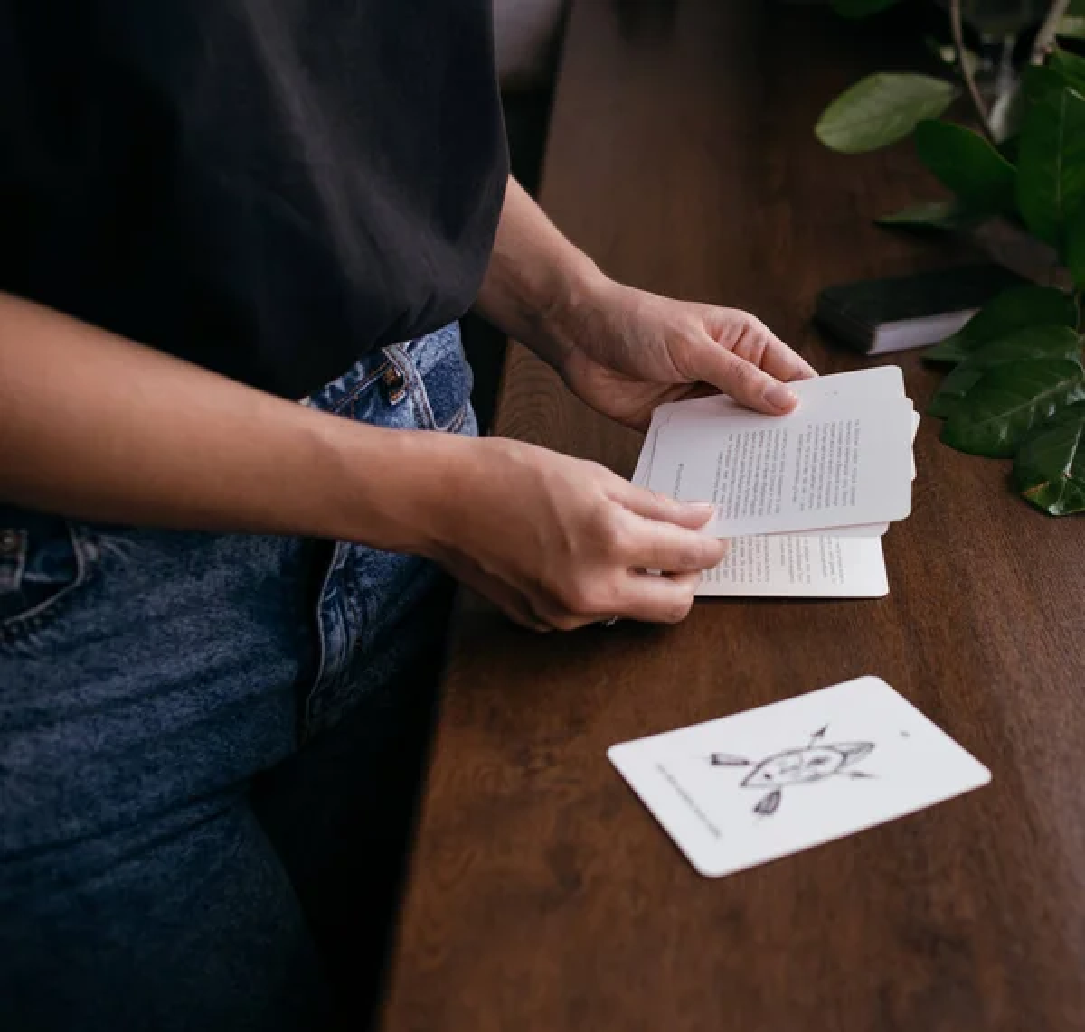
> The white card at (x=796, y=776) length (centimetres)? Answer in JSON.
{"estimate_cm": 13.5}
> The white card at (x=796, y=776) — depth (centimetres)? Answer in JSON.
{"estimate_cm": 80.5}
